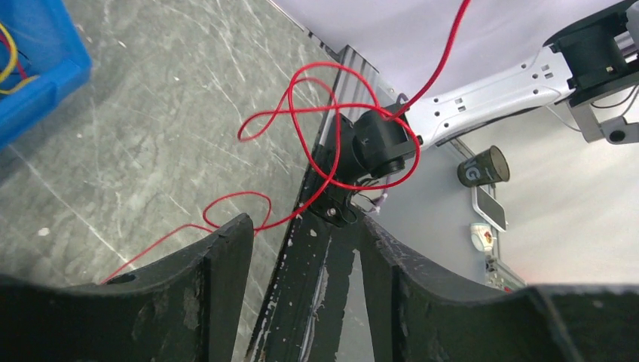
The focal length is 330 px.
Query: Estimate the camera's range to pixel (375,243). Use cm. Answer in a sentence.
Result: Pixel (375,243) appears at a camera distance of 10.7 cm.
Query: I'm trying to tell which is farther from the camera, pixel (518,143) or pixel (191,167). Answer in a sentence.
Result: Between pixel (191,167) and pixel (518,143), the one that lies farther from the camera is pixel (518,143).
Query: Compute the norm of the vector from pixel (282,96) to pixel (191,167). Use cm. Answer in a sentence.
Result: In the real scene, pixel (282,96) and pixel (191,167) are separated by 19.8 cm, point to point.
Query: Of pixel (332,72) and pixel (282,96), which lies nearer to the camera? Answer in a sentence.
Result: Between pixel (332,72) and pixel (282,96), the one more in the foreground is pixel (282,96).
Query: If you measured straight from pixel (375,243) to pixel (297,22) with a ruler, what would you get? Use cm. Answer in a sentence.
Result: The 3D distance between pixel (375,243) and pixel (297,22) comes to 61.5 cm.
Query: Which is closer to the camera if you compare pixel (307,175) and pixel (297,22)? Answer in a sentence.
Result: The nearer to the camera, of pixel (307,175) and pixel (297,22), is pixel (307,175).
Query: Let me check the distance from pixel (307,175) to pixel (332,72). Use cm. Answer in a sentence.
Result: Measured in 3D, the distance from pixel (307,175) to pixel (332,72) is 23.9 cm.
